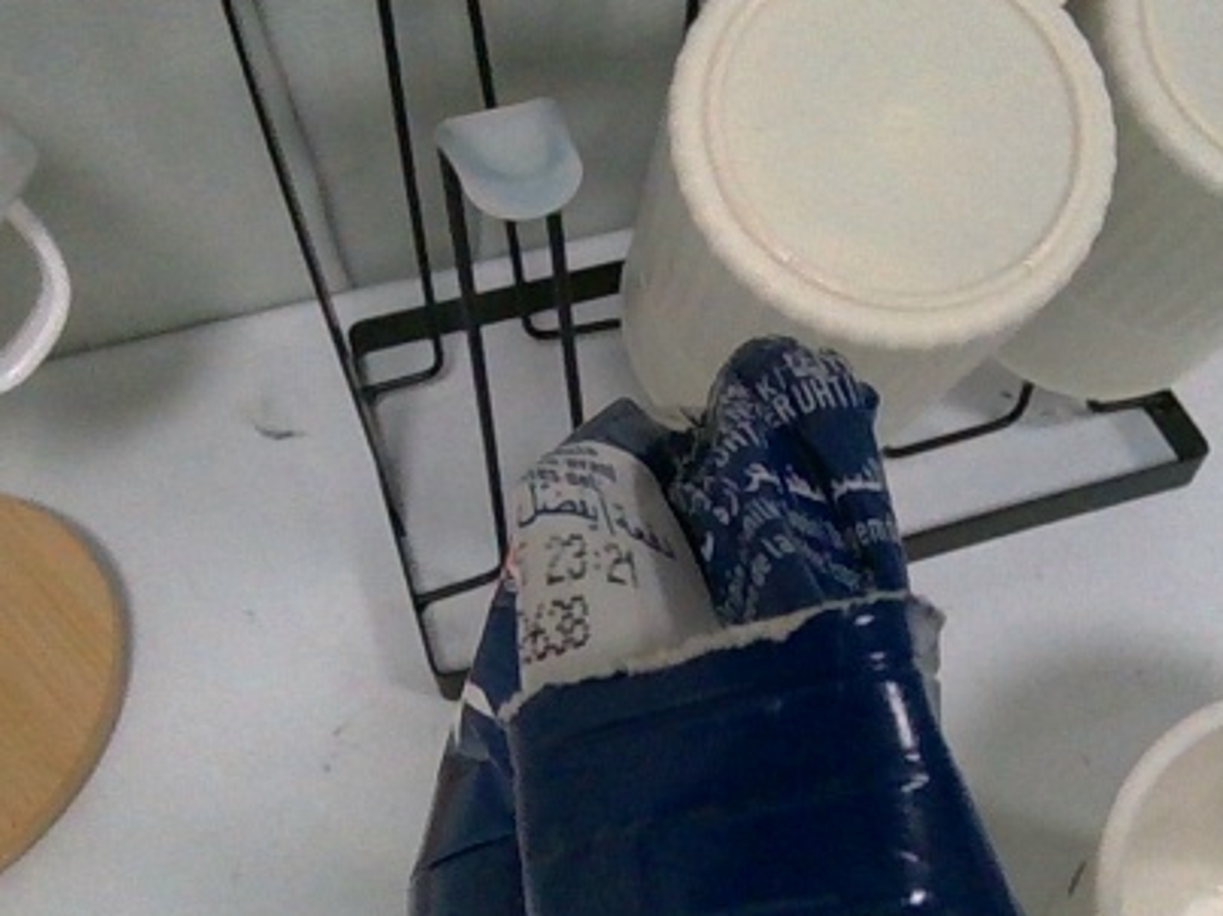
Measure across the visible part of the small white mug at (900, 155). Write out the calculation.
True size ≈ 7.4 cm
Opposite edges: (662, 136), (1110, 172)
Size in pixels = √((1110 − 662)² + (172 − 136)²) = 449 px
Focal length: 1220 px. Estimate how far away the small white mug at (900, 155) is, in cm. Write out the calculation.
Depth = focal length × true size / size in pixels = 1220 × 7.4 / 449 = 20.1 cm
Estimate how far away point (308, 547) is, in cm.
34.1
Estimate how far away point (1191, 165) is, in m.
0.203
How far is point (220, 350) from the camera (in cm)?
38.2
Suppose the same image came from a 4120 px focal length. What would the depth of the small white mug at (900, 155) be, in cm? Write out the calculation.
Depth = focal length × true size / size in pixels = 4120 × 7.4 / 449 = 67.9 cm
